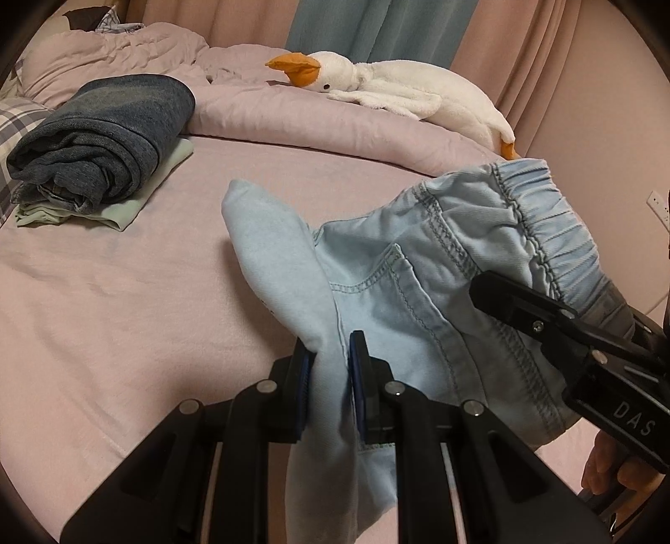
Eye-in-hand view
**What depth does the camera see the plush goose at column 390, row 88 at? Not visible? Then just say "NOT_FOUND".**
19.6 in.

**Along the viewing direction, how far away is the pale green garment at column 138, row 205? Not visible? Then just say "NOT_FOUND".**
7.7 in.

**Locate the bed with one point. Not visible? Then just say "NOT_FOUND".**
column 126, row 293

